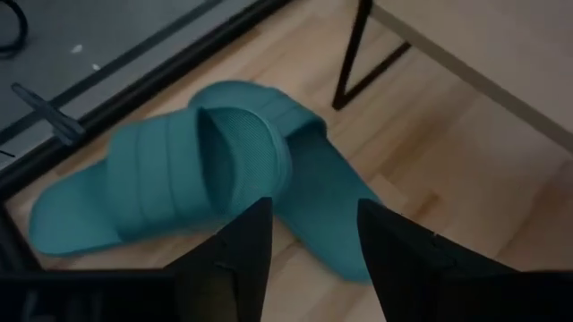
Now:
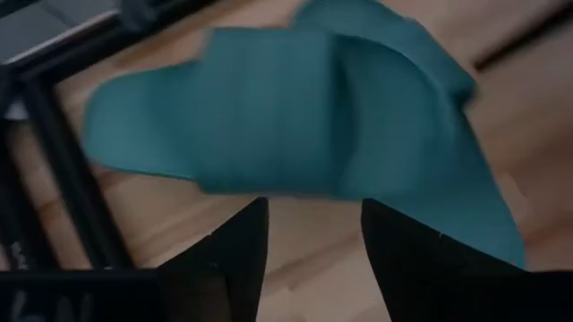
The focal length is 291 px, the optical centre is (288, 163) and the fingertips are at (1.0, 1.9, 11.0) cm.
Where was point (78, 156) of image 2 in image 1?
[29, 257]
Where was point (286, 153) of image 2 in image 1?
[176, 194]
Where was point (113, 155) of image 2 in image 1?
[58, 242]
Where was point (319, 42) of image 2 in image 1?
[189, 117]
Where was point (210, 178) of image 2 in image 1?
[126, 228]
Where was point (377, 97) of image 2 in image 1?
[240, 142]
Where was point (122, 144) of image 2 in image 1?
[66, 232]
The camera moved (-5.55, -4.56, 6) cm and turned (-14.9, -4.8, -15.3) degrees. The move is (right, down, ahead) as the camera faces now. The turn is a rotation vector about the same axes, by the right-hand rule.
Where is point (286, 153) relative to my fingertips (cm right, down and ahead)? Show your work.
Same point in image 1: (176, 194)
Lens distortion: small
Corrected for the turn = (176, 194) rotated by (14.9, 4.8, 15.3) degrees = (207, 92)
Parallax in x = 207 - 286 = -79 px
Pixels from centre = 207 - 288 = -81 px
Depth = (focal length · move right - pixels from centre · move ahead) / parallax = (291 · (-5.55) - (-81) · 6) / (-79) = (-1615.05 - (-486)) / (-79) = -1129.05 / (-79) = 14.3 cm
Right of the camera = (x - centre x) · depth / focal length = (286 - 288) · 14.3 / 291 = -0.1 cm
Down from the camera = (y - centre y) · depth / focal length = (153 - 163) · 14.3 / 291 = -0.5 cm
From the fingertips = (right, down, depth) - fingertips = (-0.1, -0.5, 14.3) - (1.0, 1.9, 11.0) = (-1.1, -2.4, 3.3) cm
Between the fingers? no
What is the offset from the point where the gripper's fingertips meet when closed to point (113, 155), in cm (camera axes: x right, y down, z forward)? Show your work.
Same point in image 1: (58, 242)
Lens distortion: small
Corrected for the turn = (58, 242) rotated by (14.9, 4.8, 15.3) degrees = (95, 108)
Parallax in y = 108 - 155 = -47 px
Pixels from centre = 108 - 163 = -55 px
Depth = (focal length · move down - pixels from centre · move ahead) / parallax = (291 · (-4.56) - (-55) · 6) / (-47) = (-1326.96 - (-330)) / (-47) = -996.96 / (-47) = 21.2 cm
Right of the camera ≈ -12.9 cm
Down from the camera ≈ -0.6 cm
From the fingertips = (right, down, depth) - fingertips = (-12.9, -0.6, 21.2) - (1.0, 1.9, 11.0) = (-13.9, -2.5, 10.2) cm
Between the fingers? no
